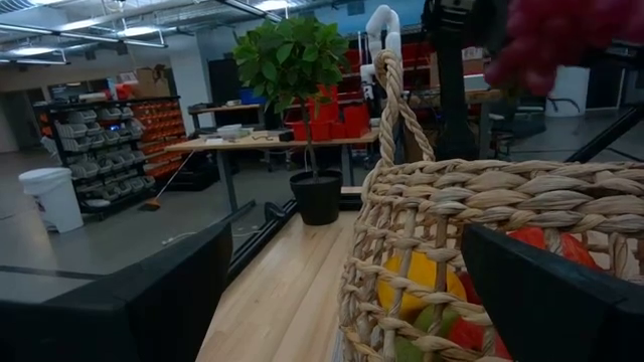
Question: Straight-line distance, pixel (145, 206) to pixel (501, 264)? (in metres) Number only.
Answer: 4.541

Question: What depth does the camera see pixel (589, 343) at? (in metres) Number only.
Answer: 0.064

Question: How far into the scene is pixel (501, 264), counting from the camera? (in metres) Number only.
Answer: 0.088

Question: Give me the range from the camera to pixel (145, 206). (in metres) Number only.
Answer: 4.013

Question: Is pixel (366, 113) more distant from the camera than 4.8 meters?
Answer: nope

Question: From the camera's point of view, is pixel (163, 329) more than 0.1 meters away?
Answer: nope

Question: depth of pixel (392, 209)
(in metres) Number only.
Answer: 0.189

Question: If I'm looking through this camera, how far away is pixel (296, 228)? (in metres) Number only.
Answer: 0.701

